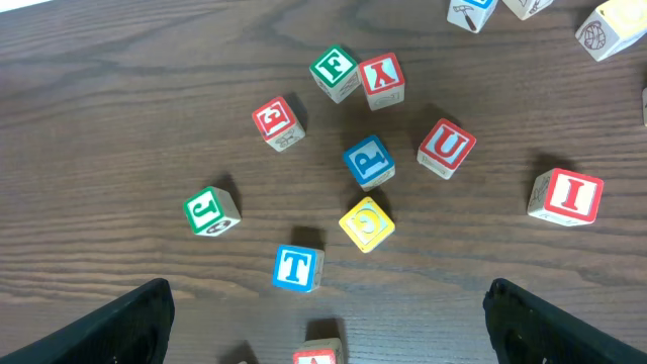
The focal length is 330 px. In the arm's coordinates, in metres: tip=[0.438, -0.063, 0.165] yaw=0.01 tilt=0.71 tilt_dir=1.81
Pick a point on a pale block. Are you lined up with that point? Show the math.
Pale block: at (470, 14)
Spot straight below the gripper: (365, 275)
Offset right in the picture ≈ 0.089 m
Offset up in the picture ≈ 0.204 m
Picture right, in the arm's axes = (cos(yaw), sin(yaw)) = (cos(0.01), sin(0.01)) = (1.000, 0.010)
Picture up, in the arm's axes = (-sin(yaw), cos(yaw)) = (-0.010, 1.000)
Move = offset right × picture right + offset up × picture up = 0.089 × (1.000, 0.010) + 0.204 × (-0.010, 1.000) = (0.087, 0.205) m
Goal = tip + move = (0.438, -0.063) + (0.087, 0.205) = (0.525, 0.142) m
Distance to move = √(0.087² + 0.205²) = 0.223 m
Lined up (within 0.02 m)? 0.223 ≥ 0.02, so no
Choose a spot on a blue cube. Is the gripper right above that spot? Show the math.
Blue cube: at (367, 158)
Spot straight below the gripper: (365, 275)
Offset right in the picture ≈ 0.005 m
Offset up in the picture ≈ 0.086 m
Picture right, in the arm's axes = (cos(yaw), sin(yaw)) = (cos(0.01), sin(0.01)) = (1.000, 0.010)
Picture up, in the arm's axes = (-sin(yaw), cos(yaw)) = (-0.010, 1.000)
Move = offset right × picture right + offset up × picture up = 0.005 × (1.000, 0.010) + 0.086 × (-0.010, 1.000) = (0.004, 0.086) m
Goal = tip + move = (0.438, -0.063) + (0.004, 0.086) = (0.442, 0.023) m
Distance to move = √(0.004² + 0.086²) = 0.086 m
Lined up (within 0.02 m)? 0.086 ≥ 0.02, so no
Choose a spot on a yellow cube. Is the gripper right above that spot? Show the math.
Yellow cube: at (367, 225)
Spot straight below the gripper: (365, 275)
Offset right in the picture ≈ 0.004 m
Offset up in the picture ≈ 0.036 m
Picture right, in the arm's axes = (cos(yaw), sin(yaw)) = (cos(0.01), sin(0.01)) = (1.000, 0.010)
Picture up, in the arm's axes = (-sin(yaw), cos(yaw)) = (-0.010, 1.000)
Move = offset right × picture right + offset up × picture up = 0.004 × (1.000, 0.010) + 0.036 × (-0.010, 1.000) = (0.004, 0.036) m
Goal = tip + move = (0.438, -0.063) + (0.004, 0.036) = (0.442, -0.027) m
Distance to move = √(0.004² + 0.036²) = 0.036 m
Lined up (within 0.02 m)? 0.036 ≥ 0.02, so no
